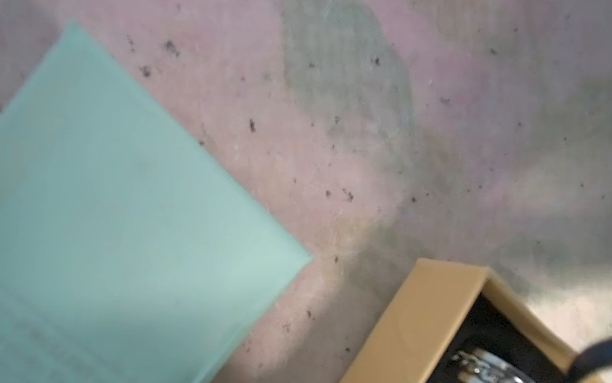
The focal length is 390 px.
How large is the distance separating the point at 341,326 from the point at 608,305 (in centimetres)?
9.8

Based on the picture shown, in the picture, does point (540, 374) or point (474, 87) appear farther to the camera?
point (474, 87)

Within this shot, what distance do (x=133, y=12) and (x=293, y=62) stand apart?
0.114 feet

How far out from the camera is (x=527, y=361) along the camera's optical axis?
0.304 feet

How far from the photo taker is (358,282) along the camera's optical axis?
100 mm

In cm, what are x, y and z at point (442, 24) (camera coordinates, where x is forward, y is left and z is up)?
(11.3, -3.5, 3.9)

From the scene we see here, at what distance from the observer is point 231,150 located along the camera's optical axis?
92 millimetres

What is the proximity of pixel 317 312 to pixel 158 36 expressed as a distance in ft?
0.223

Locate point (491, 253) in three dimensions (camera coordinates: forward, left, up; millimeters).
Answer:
(114, -54, -18)

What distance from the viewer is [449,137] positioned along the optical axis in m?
0.112

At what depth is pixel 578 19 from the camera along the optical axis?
0.424 ft

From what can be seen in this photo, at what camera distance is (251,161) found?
0.306 ft

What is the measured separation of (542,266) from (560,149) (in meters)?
0.033

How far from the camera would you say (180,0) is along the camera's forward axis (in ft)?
0.299

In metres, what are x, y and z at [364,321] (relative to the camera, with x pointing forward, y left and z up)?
(0.099, -0.015, -0.033)

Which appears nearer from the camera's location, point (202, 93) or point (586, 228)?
point (202, 93)

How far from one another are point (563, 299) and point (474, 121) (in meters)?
0.062

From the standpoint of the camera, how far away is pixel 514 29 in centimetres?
12.1

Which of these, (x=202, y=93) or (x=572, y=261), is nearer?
(x=202, y=93)

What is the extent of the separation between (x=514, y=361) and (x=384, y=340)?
0.033 meters

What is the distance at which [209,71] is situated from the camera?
9.2 centimetres
